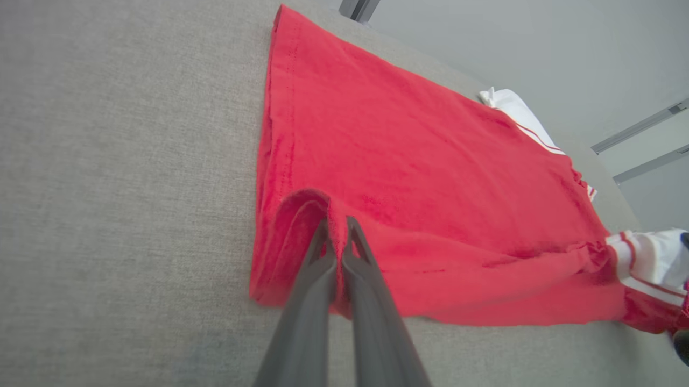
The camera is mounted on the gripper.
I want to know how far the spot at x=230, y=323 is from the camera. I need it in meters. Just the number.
0.12
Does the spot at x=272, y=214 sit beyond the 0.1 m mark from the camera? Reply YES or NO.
YES
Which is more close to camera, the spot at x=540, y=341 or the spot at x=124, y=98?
spot at x=124, y=98
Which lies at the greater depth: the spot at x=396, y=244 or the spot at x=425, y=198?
spot at x=425, y=198
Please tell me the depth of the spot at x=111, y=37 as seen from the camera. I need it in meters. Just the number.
0.16
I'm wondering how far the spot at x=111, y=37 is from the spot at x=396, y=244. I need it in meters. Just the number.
0.22
